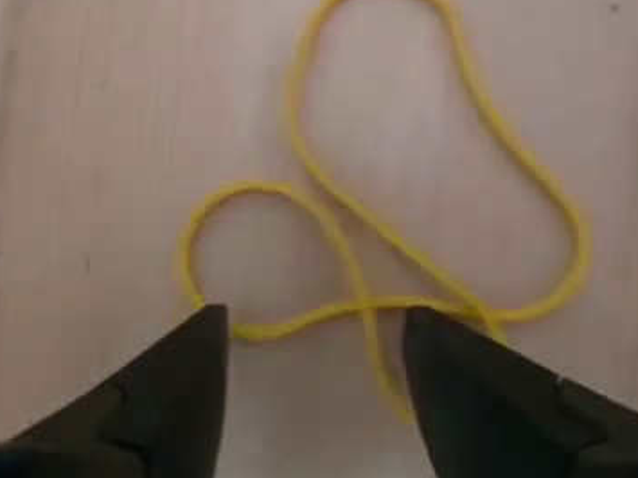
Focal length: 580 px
Question: How far is the surface at [462, 471] from me, looking through this camera? A rough figure will do. Don't use digits.
Answer: eight centimetres

Question: Length of the straight line joining the surface at [622, 349] and the surface at [518, 369]? A rough figure will do. Don't use digits.
Answer: five centimetres

Question: Camera-wise, the surface at [518, 369] or the surface at [65, 90], which is closer?
Answer: the surface at [518, 369]

Question: What depth does the camera see the surface at [6, 349] at? A rough figure will do. Don't use digits.
Answer: eleven centimetres

